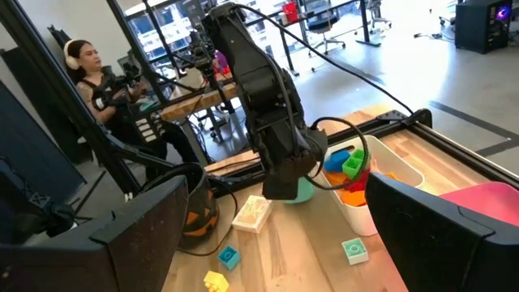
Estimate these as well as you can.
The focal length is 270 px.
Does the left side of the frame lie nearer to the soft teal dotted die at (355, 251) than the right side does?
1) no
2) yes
1
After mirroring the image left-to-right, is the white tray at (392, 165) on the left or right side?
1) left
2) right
1
